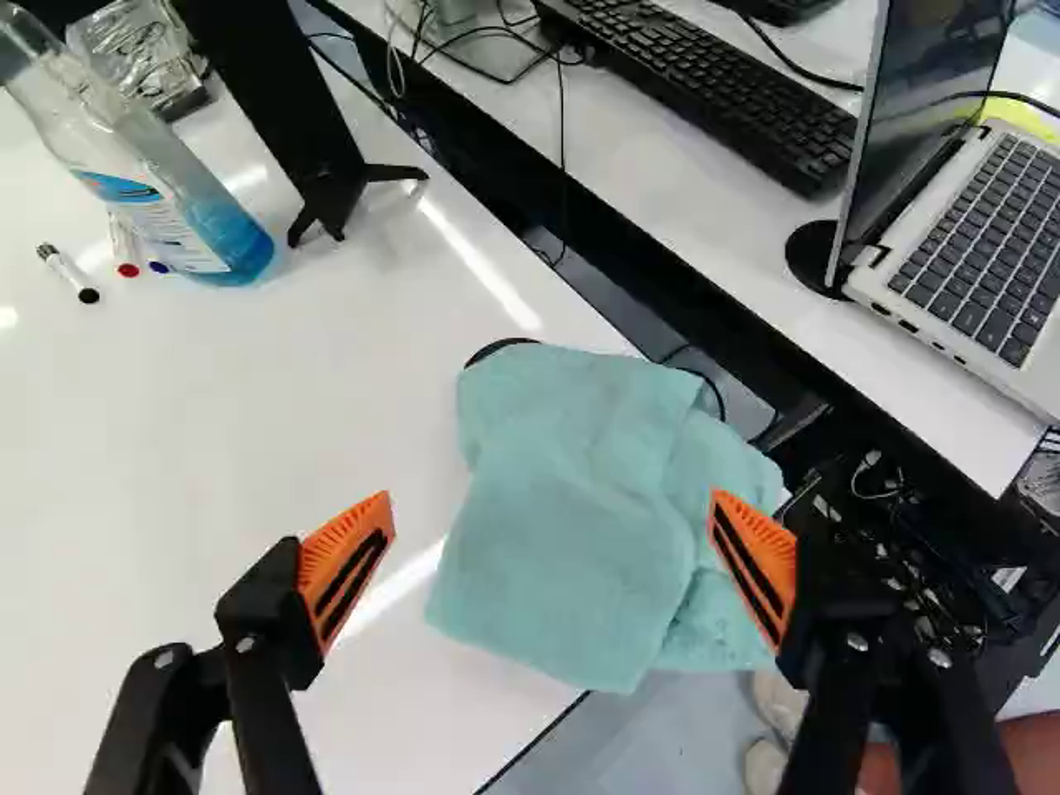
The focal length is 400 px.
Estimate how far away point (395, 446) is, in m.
0.30
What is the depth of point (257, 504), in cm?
28.7
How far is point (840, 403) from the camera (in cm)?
30.0
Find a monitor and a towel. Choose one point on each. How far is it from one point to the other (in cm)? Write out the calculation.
Monitor: pixel (936, 48), depth ≈ 24.3 cm
Towel: pixel (580, 570), depth ≈ 22.4 cm
Gap across the image ≈ 40.5 cm
Depth gap = 24.3 - 22.4 = 1.9 cm
Straight-line distance = √(gap across the image² + depth gap²) = √(40.5² + 1.9²) = 40.5 cm
